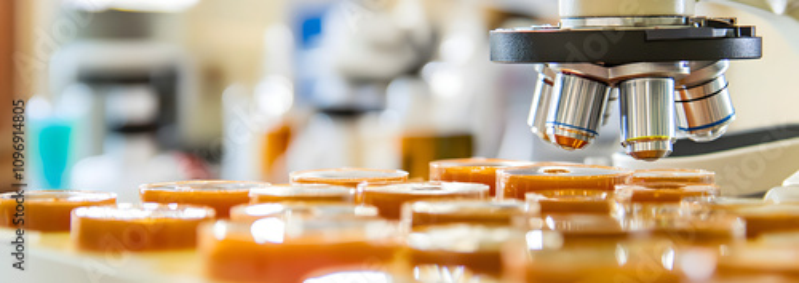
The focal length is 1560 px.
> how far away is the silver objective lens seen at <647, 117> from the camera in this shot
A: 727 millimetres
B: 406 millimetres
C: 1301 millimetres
A
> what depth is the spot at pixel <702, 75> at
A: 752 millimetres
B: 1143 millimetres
A
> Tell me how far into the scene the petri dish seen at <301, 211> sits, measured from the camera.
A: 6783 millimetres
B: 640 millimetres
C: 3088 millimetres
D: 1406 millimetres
B
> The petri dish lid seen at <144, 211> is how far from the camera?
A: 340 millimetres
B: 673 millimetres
B
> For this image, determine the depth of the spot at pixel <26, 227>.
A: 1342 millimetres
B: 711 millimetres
B
